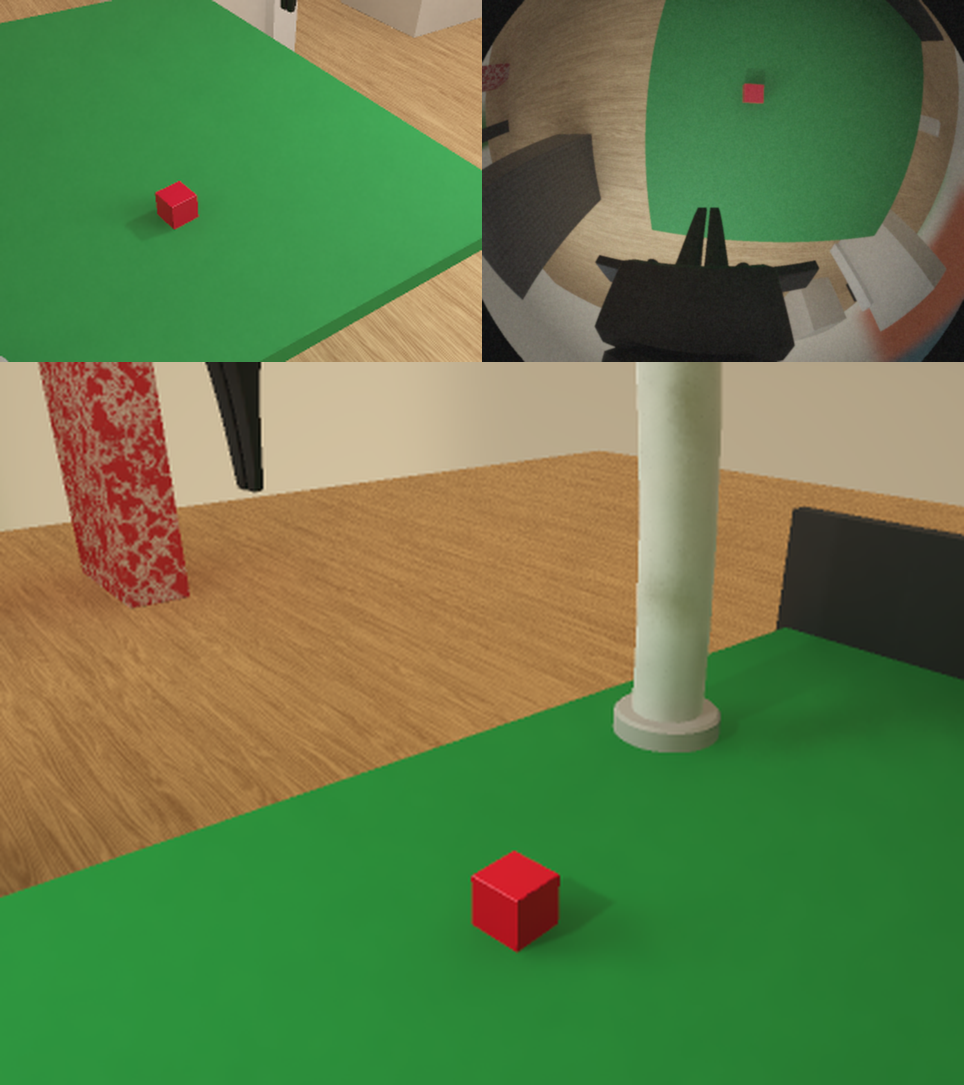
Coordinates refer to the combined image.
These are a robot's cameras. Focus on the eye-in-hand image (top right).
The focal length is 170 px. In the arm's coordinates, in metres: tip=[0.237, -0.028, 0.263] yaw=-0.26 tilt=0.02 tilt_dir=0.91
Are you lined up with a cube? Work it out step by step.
Cube: at (753, 94)
Going straight down, the gripper lands at: (716, 139)
Offset right in the picture: about 0.071 m
Offset up in the picture: about 0.096 m
Picture right, in the arm's axes = (cos(yaw), sin(yaw)) = (cos(-0.26), sin(-0.26)) = (0.966, -0.257)
Picture up, in the arm's axes = (-sin(yaw), cos(yaw)) = (0.257, 0.966)
Move = offset right * picture right + offset up * picture up = 0.071 * (0.966, -0.257) + 0.096 * (0.257, 0.966) = (0.093, 0.074) m
Goal = tip + move = (0.237, -0.028) + (0.093, 0.074) = (0.330, 0.046) m
Length of the move = sqrt(0.093^2 + 0.074^2) = 0.119 m
Lined up (within 0.02 m)? 0.119 >= 0.02, so no
